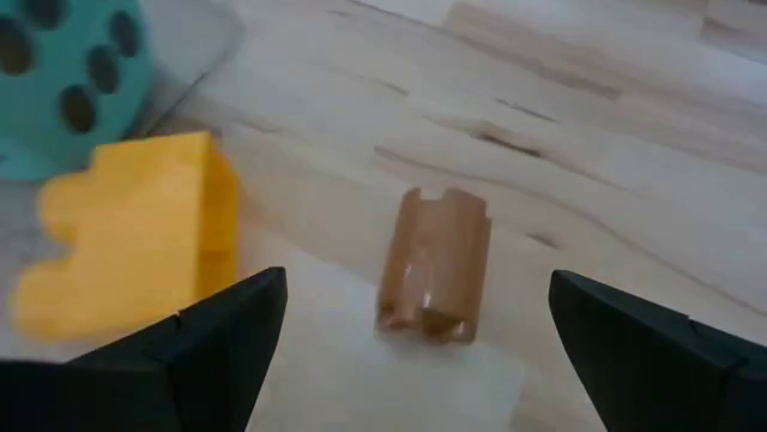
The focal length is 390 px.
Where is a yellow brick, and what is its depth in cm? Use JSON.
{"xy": [133, 234], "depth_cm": 11.8}
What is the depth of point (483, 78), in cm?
18.2
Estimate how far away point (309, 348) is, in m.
0.133
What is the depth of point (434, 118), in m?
0.173
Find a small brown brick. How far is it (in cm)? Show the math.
Pixel: (434, 276)
Opposite edges: (387, 256), (485, 272)
Span in the image = √((485 − 387)² + (272 − 256)²) = 99 px
Physical span ≈ 3.2 cm
Depth = focal length × physical span ÷ span in the image = 390 × 3.2 ÷ 99 = 12.6 cm
